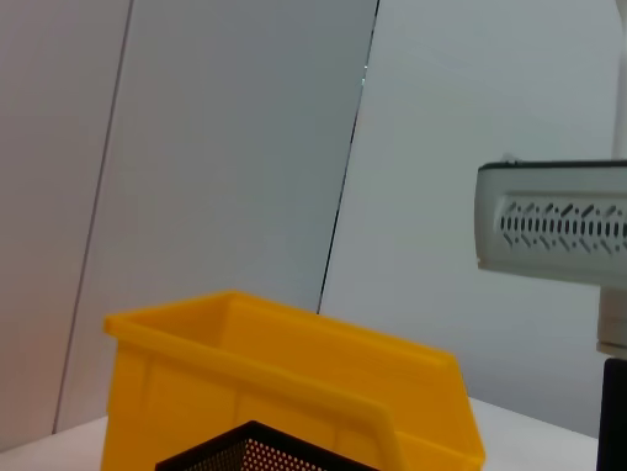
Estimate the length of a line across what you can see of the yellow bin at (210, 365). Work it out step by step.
Actual span ≈ 22.4 cm
Opposite edges: (112, 381), (462, 381)
Span in the image = 462 − 112 = 350 px
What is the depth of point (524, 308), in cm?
90.3
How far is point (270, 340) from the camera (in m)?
0.55
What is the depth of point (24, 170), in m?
0.48
